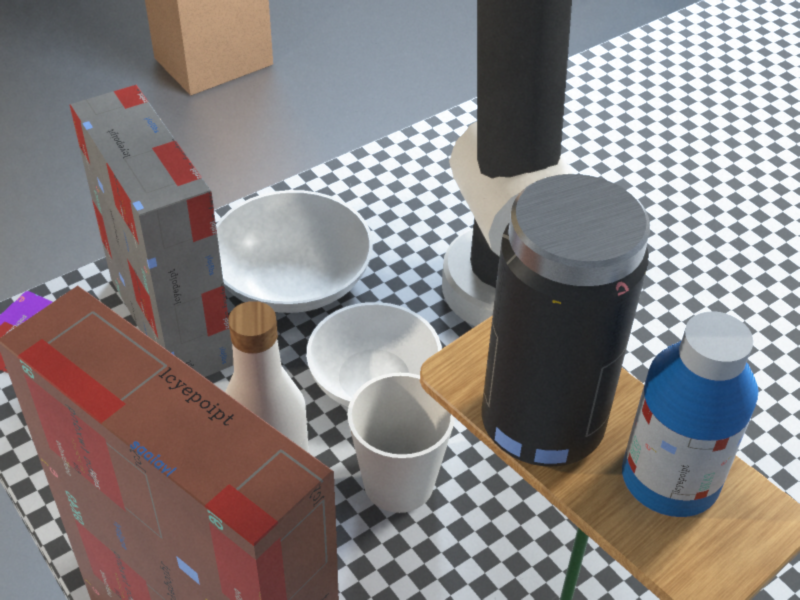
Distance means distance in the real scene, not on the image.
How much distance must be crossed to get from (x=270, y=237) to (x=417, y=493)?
13.22 inches

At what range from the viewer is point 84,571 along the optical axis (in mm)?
779

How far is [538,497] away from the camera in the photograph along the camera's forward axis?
89.3cm

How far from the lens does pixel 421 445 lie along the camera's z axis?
898 mm

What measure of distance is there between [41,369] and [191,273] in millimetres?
293

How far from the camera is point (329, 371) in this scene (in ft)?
3.171

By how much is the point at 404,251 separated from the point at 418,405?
0.814ft

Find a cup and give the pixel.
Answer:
[401, 430]

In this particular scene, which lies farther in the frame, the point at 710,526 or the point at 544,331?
the point at 710,526

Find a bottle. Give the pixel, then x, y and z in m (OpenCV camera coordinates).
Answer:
(692, 417), at (0.132, 0.053, 0.502)

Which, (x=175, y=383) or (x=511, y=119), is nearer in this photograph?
(x=175, y=383)

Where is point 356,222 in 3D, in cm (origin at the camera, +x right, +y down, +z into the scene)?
(-4.1, -7.4, 106.0)

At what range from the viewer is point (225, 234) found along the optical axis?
3.455 feet

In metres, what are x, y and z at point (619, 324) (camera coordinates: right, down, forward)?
(0.099, 0.011, 0.500)

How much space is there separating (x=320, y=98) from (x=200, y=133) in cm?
26.1

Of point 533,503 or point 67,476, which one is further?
point 533,503

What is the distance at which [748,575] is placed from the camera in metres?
0.534

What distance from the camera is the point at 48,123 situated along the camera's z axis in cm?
221.0

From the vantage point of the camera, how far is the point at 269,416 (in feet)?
2.448
